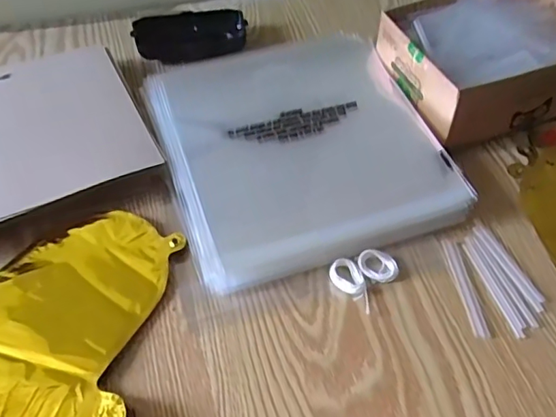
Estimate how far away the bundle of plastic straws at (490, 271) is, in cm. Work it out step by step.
Edges: (473, 226), (523, 338)
Physical size ≈ 8.9 cm
Apparent size = √((523 − 473)² + (338 − 226)²) = 123 px
Focal length ≈ 540 px
Depth = focal length × physical size / apparent size = 540 × 8.9 / 123 = 39.1 cm
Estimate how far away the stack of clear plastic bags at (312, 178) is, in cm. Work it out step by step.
Edges: (192, 251), (461, 170)
Physical size ≈ 23.7 cm
Apparent size = √((461 − 192)² + (251 − 170)²) = 281 px
Depth = focal length × physical size / apparent size = 540 × 23.7 / 281 = 45.5 cm
